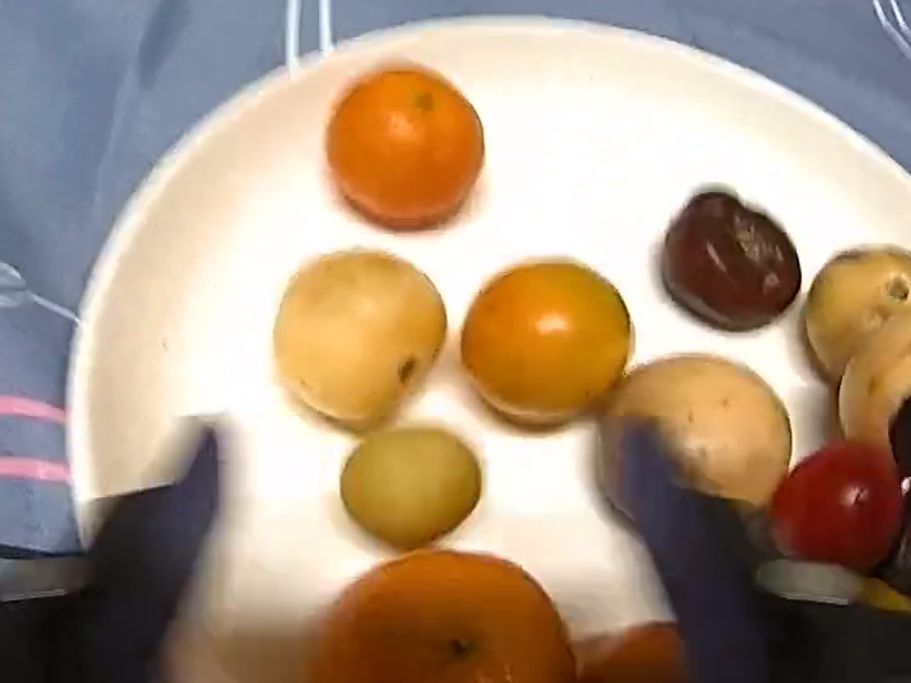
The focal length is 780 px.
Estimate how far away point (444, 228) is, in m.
0.223
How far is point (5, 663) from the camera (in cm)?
6.0
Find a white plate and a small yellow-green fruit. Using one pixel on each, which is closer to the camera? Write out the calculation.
White plate: at (600, 82), depth ≈ 25.1 cm
Small yellow-green fruit: at (412, 485), depth ≈ 14.2 cm
Depths: 14.2 < 25.1
Closer: small yellow-green fruit
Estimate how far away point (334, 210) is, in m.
0.216
